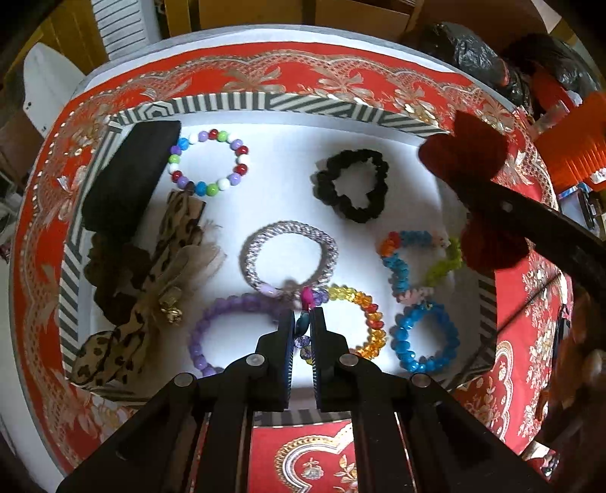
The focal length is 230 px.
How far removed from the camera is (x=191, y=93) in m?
0.189

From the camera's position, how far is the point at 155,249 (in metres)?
0.120

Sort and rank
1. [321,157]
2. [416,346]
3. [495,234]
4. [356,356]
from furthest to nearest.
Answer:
[321,157] → [416,346] → [495,234] → [356,356]

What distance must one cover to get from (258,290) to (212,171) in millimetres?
100

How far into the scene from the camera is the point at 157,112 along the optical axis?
0.485ft

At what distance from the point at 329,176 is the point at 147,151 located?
145 millimetres

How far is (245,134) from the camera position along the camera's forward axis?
178 millimetres

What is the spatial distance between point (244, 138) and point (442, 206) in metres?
0.194

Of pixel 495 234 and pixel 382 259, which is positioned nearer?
pixel 495 234

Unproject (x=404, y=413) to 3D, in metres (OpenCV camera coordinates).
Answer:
(0.035, 0.055, 0.061)

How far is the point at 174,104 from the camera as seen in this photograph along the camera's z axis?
5.71 inches

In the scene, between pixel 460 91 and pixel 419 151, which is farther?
pixel 460 91

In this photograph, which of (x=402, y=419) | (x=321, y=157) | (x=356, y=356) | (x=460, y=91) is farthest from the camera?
(x=460, y=91)

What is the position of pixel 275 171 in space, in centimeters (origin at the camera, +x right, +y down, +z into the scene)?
(-2.2, -6.5, 17.4)

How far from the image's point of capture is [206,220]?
0.156m

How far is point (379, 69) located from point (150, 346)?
16.32 inches

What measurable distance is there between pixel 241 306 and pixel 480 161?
0.600 ft

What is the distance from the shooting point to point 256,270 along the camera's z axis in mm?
154

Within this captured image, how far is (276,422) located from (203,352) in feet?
0.217

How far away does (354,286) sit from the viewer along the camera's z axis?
16.2 cm

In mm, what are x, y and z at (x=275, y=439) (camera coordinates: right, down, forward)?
(-20, 133, 128)

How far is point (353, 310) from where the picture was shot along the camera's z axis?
158 mm

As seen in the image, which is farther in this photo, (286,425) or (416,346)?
(416,346)
